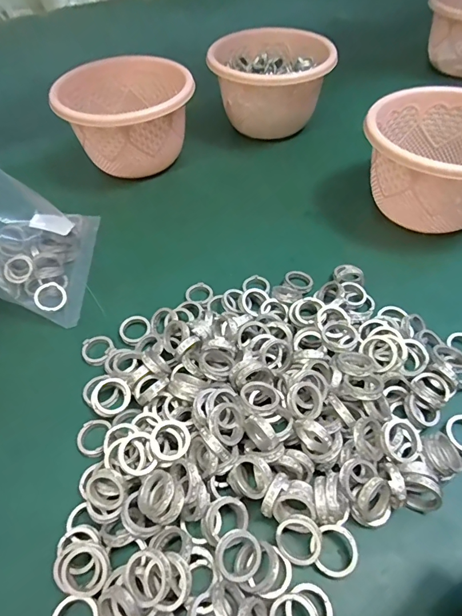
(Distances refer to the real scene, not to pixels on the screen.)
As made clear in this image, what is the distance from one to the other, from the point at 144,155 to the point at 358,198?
0.757 ft

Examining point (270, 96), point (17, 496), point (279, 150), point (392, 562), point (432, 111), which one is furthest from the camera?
point (279, 150)

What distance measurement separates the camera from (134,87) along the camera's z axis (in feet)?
1.59

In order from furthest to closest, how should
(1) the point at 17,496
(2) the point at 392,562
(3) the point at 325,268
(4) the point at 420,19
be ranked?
(4) the point at 420,19 → (3) the point at 325,268 → (1) the point at 17,496 → (2) the point at 392,562

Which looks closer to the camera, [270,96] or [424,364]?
[424,364]

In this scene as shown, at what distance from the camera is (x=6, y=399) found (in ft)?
0.98

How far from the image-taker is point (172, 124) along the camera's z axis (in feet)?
1.40

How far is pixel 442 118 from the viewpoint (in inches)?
16.01

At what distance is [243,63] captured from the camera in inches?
19.52

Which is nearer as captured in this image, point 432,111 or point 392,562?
point 392,562

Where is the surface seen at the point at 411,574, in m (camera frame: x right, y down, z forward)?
(0.100, 0.148, 0.221)

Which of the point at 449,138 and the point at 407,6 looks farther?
the point at 407,6

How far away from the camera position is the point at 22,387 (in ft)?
1.00

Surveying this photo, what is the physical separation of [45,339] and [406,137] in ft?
1.33

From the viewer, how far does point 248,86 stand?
1.463ft

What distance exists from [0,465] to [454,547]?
289mm

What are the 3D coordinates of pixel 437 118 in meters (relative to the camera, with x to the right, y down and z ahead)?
(0.210, -0.193, 0.408)

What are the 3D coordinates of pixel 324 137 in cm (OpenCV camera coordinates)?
(11.3, -20.6, 48.6)

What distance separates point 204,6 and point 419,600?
1040mm

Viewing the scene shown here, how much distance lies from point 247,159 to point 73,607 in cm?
44.8

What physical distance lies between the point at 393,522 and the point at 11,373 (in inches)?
11.31

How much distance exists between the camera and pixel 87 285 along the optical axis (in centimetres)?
36.6

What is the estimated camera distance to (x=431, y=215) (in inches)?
14.13
